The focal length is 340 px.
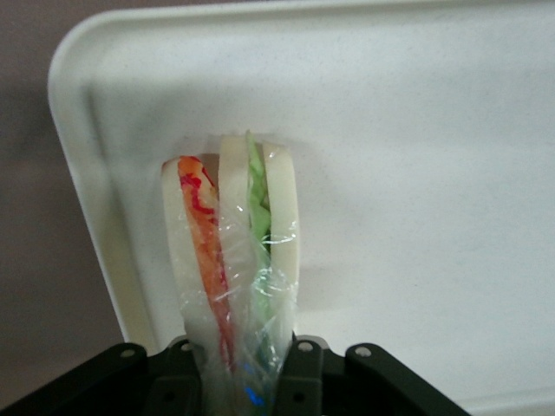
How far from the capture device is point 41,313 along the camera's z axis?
0.588ft

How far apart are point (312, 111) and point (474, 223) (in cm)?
11.0

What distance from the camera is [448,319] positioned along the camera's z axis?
0.207 metres

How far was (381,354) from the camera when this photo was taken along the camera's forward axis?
0.110 m

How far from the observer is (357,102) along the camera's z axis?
6.00 inches

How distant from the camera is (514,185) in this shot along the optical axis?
0.176m

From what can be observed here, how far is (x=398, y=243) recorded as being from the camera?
182 mm

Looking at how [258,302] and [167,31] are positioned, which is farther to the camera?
[167,31]

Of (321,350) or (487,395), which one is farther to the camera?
(487,395)

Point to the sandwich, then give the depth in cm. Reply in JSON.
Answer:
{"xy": [230, 243], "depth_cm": 11.6}

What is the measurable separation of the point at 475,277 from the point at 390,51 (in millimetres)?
138

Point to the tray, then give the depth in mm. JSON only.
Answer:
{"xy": [434, 173], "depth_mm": 169}

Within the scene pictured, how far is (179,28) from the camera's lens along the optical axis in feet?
0.439

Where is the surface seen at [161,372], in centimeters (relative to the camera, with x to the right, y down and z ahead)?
(-3.6, 4.9, 10.3)

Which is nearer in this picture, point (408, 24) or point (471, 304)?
point (408, 24)

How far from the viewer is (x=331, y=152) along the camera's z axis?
0.523 ft

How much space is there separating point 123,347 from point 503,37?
199 mm

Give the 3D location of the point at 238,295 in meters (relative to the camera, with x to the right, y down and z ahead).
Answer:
(-0.013, 0.027, 0.109)

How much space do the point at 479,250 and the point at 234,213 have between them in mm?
148
